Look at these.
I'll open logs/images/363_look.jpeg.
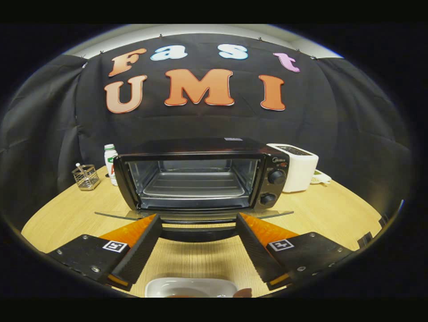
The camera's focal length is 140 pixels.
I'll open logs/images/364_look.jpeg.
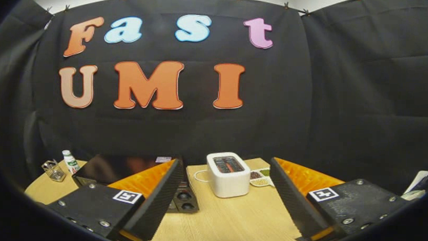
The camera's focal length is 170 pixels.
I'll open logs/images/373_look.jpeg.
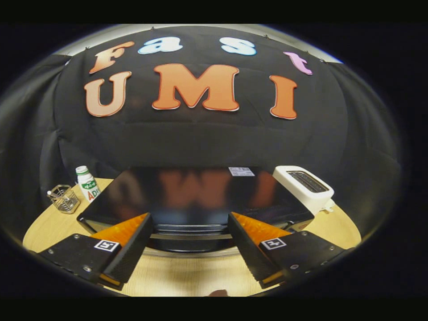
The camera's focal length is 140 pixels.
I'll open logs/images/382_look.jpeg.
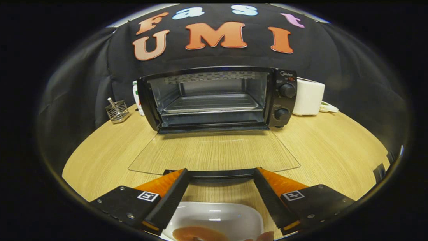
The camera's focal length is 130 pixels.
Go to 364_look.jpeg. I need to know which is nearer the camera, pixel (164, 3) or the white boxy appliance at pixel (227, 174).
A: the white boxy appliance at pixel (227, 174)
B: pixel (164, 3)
A
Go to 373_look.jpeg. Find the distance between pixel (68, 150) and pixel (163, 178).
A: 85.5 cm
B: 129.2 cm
A
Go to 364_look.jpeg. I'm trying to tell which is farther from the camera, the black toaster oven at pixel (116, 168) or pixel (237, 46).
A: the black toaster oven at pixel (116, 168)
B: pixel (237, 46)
B
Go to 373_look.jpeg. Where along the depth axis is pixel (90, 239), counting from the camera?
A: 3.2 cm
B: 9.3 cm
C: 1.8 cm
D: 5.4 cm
D
